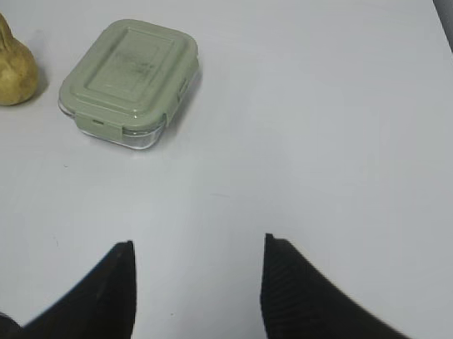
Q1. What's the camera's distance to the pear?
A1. Looks like 393 mm.

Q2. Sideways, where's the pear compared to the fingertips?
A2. Estimate: 185 mm left.

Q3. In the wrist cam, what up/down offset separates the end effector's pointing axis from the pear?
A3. 13 mm up relative to the gripper axis.

